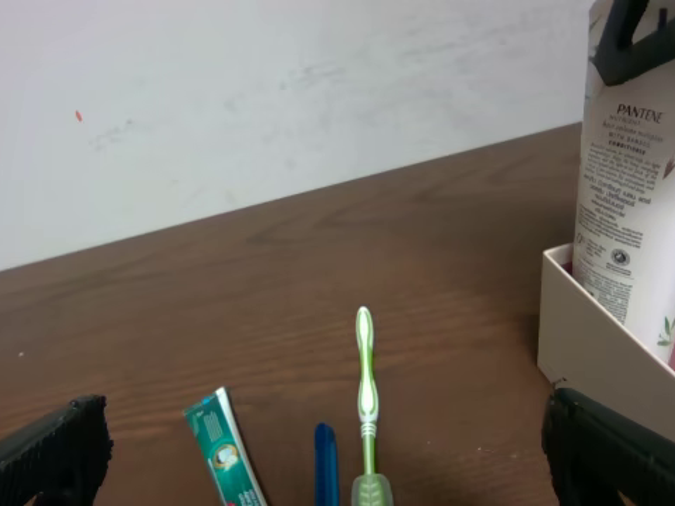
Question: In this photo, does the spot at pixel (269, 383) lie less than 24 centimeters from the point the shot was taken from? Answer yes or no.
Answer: No.

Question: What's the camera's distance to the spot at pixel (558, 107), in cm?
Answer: Around 62.7 centimeters.

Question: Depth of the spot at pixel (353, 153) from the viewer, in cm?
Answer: Around 61.1 centimeters.

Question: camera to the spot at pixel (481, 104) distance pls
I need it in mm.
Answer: Around 606 millimeters.

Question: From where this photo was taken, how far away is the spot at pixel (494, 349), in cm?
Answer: Around 32.9 centimeters.

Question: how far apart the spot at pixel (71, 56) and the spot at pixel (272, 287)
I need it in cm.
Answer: Around 35.0 centimeters.

